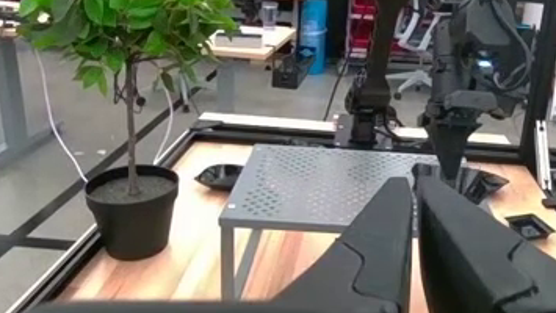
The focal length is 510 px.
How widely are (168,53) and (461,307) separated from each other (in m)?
0.575

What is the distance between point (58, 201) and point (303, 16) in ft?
7.953

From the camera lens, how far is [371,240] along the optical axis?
7.5cm

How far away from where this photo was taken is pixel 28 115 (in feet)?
11.055

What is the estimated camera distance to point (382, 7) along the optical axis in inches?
34.94

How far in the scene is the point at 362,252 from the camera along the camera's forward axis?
2.82 inches

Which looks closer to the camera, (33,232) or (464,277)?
(464,277)

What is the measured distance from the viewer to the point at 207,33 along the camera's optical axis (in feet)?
2.013

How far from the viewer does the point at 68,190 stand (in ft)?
8.873

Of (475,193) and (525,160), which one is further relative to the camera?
(525,160)

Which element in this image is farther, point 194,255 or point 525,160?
point 525,160

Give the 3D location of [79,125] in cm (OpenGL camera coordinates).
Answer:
(-118.2, 19.4, -332.6)

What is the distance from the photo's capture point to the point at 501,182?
3.055ft

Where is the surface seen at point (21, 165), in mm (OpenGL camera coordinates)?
(-1322, -35, -2944)

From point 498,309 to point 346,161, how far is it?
2.216ft

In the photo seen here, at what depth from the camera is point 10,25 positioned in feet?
7.853

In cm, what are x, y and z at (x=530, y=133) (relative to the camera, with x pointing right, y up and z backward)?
(54.1, 4.6, -101.8)

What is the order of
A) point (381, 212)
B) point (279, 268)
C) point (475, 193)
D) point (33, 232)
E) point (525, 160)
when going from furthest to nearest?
point (33, 232), point (525, 160), point (475, 193), point (279, 268), point (381, 212)

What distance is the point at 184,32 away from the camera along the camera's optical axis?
589 mm

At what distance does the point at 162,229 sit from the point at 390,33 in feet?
1.722

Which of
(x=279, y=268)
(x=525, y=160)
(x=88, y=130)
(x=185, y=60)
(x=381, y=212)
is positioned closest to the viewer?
(x=381, y=212)

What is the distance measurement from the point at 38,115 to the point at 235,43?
5.542 feet

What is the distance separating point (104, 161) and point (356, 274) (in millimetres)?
2974
